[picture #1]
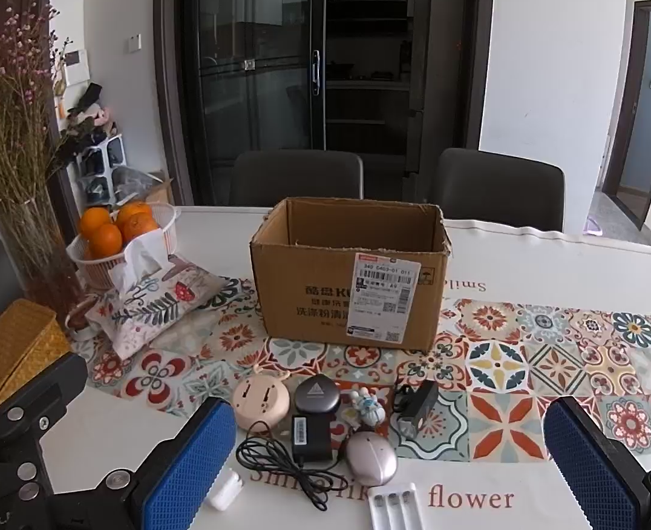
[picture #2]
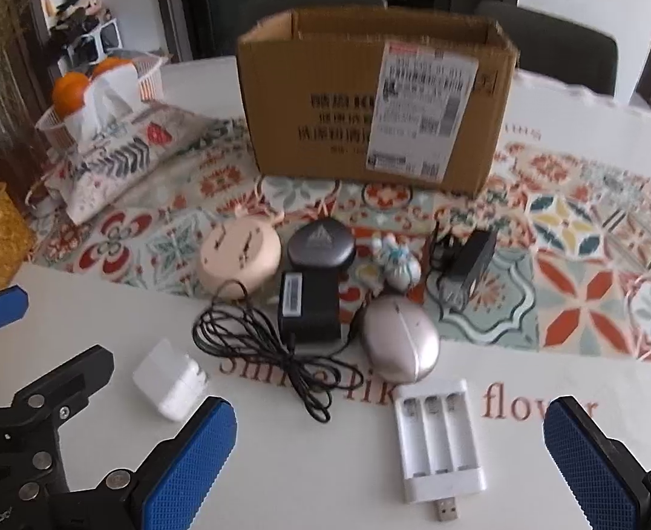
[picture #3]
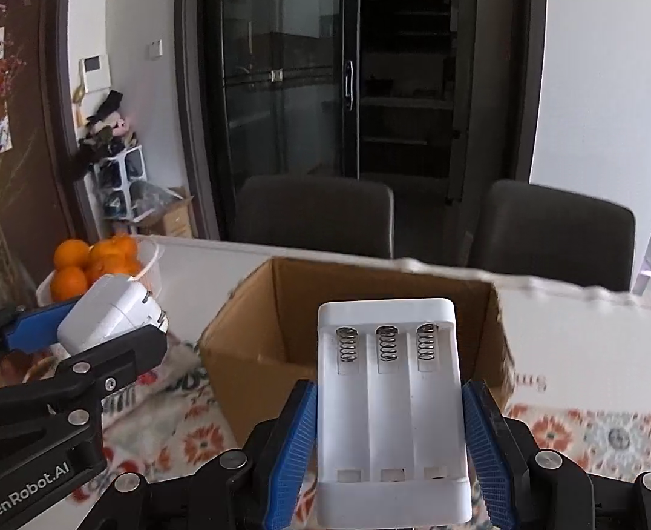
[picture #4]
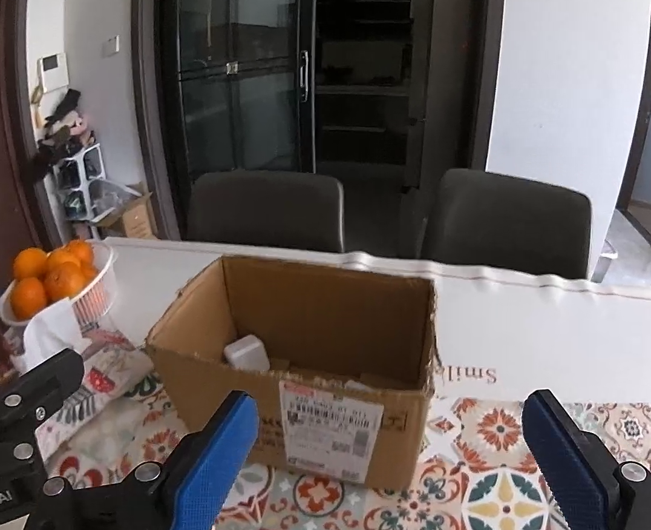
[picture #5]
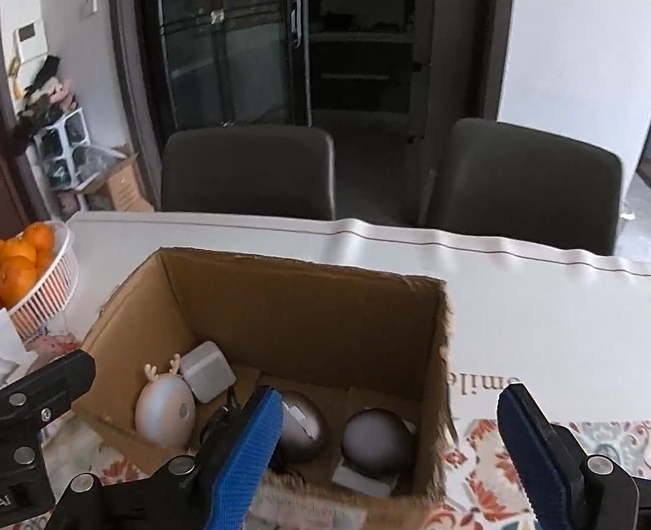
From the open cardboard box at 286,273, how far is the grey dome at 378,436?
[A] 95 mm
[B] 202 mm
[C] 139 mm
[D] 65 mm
[C]
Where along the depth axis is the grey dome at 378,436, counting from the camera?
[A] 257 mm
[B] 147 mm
[A]
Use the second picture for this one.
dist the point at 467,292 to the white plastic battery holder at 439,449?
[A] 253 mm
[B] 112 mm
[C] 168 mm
[B]
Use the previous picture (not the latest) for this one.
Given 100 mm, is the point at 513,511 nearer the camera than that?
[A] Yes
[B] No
[B]
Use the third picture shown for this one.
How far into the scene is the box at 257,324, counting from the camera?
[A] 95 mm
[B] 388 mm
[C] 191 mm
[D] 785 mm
[B]
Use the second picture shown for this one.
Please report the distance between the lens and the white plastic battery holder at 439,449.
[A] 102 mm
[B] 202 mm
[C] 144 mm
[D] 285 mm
[B]
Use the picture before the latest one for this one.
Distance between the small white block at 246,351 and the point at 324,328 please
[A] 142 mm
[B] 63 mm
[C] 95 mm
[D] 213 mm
[C]
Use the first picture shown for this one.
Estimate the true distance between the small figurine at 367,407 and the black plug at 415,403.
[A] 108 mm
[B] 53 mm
[B]
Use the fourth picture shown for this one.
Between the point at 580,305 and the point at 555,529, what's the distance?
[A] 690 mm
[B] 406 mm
[B]
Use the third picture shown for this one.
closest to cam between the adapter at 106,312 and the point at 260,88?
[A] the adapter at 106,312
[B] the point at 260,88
[A]
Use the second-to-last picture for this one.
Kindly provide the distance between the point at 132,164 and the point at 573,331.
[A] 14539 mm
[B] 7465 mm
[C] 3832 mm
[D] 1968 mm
[D]
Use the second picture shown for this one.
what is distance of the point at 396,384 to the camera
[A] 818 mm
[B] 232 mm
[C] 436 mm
[B]
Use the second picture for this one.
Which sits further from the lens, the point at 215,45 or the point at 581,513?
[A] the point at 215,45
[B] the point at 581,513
[A]
